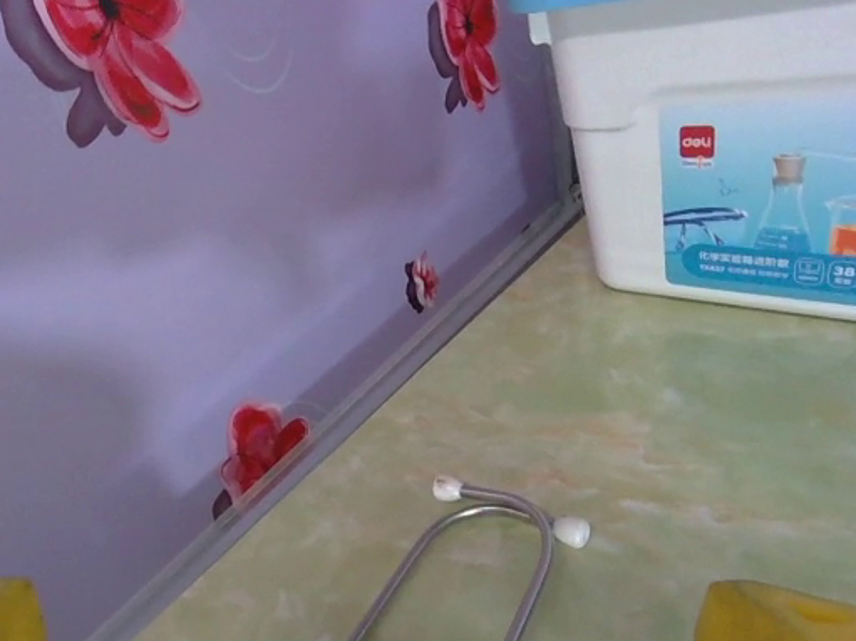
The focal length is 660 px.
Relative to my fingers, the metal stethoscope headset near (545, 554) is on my right.
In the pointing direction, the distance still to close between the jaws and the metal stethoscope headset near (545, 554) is 115 millimeters.
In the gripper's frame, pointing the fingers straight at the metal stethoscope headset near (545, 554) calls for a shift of 67 millimeters to the right and 110 millimeters down.
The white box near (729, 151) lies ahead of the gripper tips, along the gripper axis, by 241 millimeters.
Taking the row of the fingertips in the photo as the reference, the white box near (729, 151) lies above it.
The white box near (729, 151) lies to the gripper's right.
